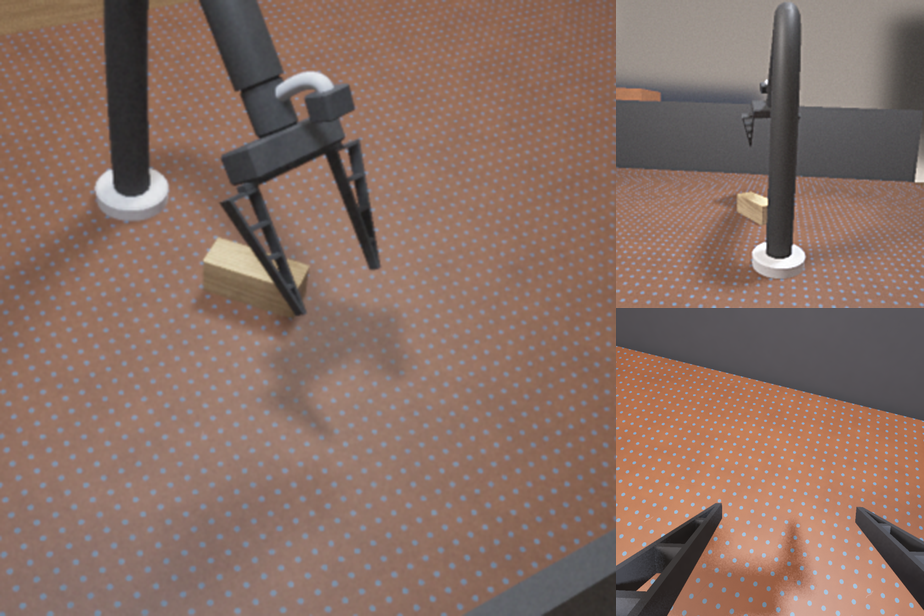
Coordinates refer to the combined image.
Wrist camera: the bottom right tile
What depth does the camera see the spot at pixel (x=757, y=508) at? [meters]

0.326 m.

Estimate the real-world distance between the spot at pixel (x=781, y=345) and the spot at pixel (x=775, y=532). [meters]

I'd say 0.337 m.

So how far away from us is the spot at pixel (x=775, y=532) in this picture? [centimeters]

Close to 30.9 cm.

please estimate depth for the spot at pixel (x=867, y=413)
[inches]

Depth: 17.3 in.

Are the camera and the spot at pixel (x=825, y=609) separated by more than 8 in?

Yes

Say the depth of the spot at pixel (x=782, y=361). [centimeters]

Looks like 43.6 cm.

